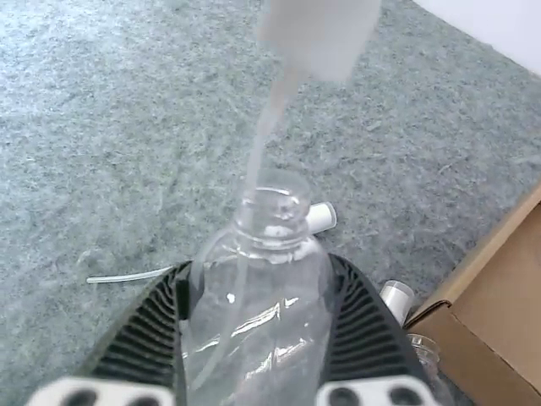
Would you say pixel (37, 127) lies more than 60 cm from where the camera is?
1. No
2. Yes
1.
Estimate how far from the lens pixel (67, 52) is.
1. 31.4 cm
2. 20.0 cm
1.
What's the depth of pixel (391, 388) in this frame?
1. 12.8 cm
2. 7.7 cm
2.
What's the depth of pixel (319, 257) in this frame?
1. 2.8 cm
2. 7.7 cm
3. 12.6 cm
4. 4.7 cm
3.
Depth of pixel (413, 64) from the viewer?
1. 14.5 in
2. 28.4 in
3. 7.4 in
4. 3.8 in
1.
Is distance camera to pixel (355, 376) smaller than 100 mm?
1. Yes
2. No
1.
